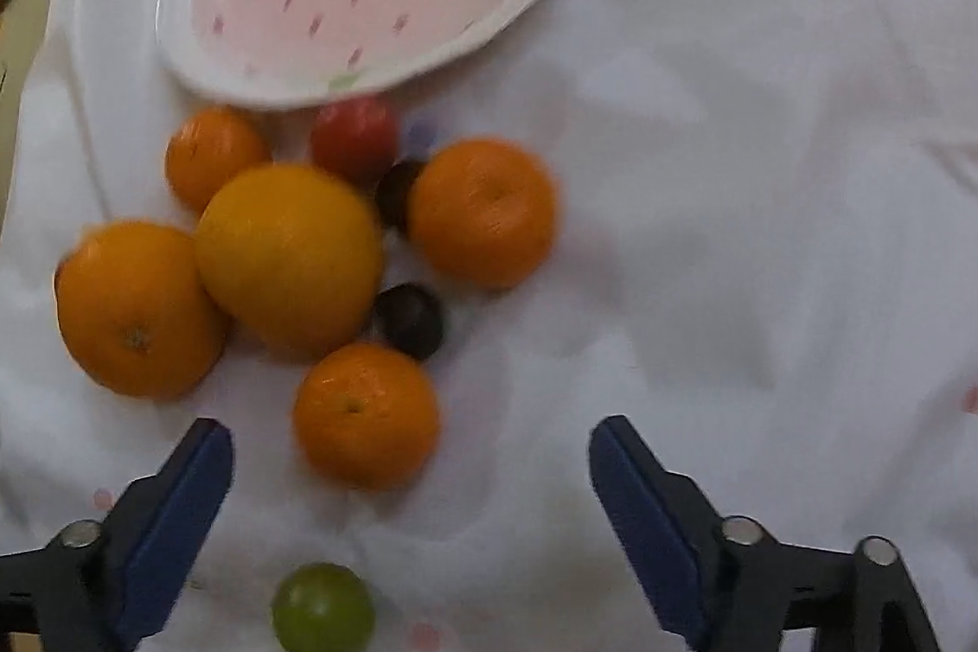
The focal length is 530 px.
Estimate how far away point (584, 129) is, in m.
0.165
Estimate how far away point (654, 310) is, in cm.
14.2
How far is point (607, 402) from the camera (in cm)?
14.0
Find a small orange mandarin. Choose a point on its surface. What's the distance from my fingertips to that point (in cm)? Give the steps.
Where the fingertips would meet: at (416, 430), depth ≈ 12.9 cm
Small orange mandarin: at (366, 415), depth ≈ 13.7 cm
Ahead = object depth − fingertip depth = 13.7 − 12.9 = 0.8 cm
Right of the fingertips ≈ -1.3 cm
Down from the fingertips ≈ -0.2 cm
Straight-line distance = √(ahead² + right² + down²) = √(0.8² + (-1.3)² + (-0.2)²) = 1.5 cm
